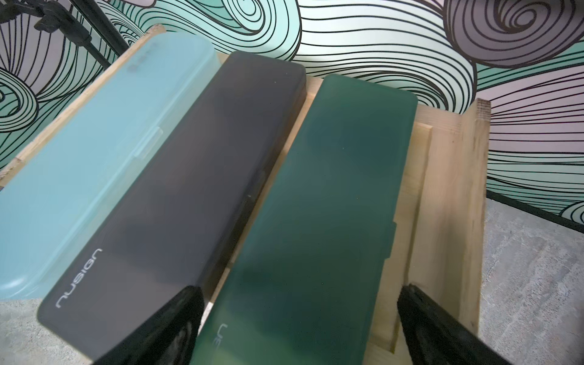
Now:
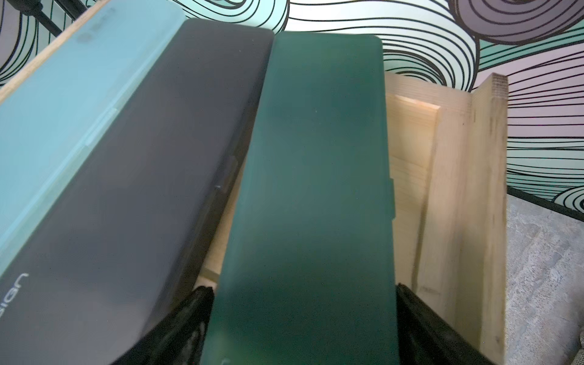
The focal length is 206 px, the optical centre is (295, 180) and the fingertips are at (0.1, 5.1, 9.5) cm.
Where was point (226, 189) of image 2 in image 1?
[254, 198]
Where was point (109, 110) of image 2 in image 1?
[153, 128]
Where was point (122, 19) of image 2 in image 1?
[164, 51]
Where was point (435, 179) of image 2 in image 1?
[426, 190]
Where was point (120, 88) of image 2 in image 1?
[160, 112]
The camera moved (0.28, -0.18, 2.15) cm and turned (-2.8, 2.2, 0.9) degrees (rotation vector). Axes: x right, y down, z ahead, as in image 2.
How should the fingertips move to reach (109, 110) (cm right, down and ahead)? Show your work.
Match in image 1: (153, 128)
Lens distortion: small
Without the rotation = (153, 128) rotated by (2.8, -2.2, -0.9) degrees = (138, 118)
Disparity in x = 138 - 109 = 29 px
Pixels from centre = 138 - 295 = -157 px
Depth = (focal length * move right - pixels from centre * move ahead) / disparity = (206 * 0.28 - (-157) * 2.15) / 29 = (57.68 - (-337.55)) / 29 = 395.23 / 29 = 13.6 cm
Right of the camera: about -12.4 cm
Down from the camera: about -4.3 cm
Offset = (right, down, depth) - fingertips = (-12.4, -4.3, 13.6) - (0.1, 5.1, 9.5) = (-12.5, -9.4, 4.1) cm
Would the fingertips close on that exact spot? no
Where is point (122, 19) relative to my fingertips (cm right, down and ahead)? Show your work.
Match in image 1: (164, 51)
Lens distortion: small
Without the rotation = (164, 51) rotated by (2.8, -2.2, -0.9) degrees = (146, 35)
Disparity in x = 146 - 122 = 24 px
Pixels from centre = 146 - 295 = -149 px
Depth = (focal length * move right - pixels from centre * move ahead) / disparity = (206 * 0.28 - (-149) * 2.15) / 24 = (57.68 - (-320.35)) / 24 = 378.03 / 24 = 15.8 cm
Right of the camera: about -13.4 cm
Down from the camera: about -11.6 cm
Offset = (right, down, depth) - fingertips = (-13.4, -11.6, 15.8) - (0.1, 5.1, 9.5) = (-13.5, -16.7, 6.3) cm
Would the fingertips close on that exact spot? no
